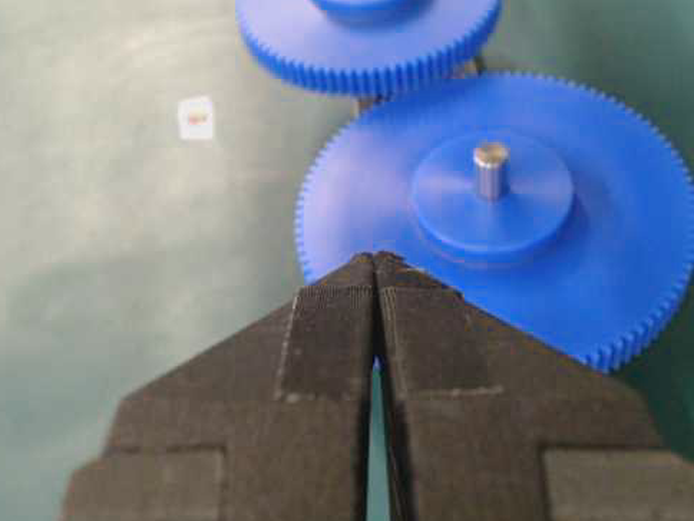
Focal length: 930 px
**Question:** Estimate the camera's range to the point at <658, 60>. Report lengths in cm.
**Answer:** Maybe 46.7 cm.

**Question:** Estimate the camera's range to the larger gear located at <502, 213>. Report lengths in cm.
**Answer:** Maybe 34.1 cm.

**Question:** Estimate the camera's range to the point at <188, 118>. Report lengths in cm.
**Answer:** Maybe 49.2 cm.

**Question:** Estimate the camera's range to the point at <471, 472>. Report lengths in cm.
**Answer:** Maybe 8.1 cm.

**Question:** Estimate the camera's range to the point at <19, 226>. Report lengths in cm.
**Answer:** Maybe 46.3 cm.

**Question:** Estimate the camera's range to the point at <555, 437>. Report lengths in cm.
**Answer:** Maybe 8.5 cm.

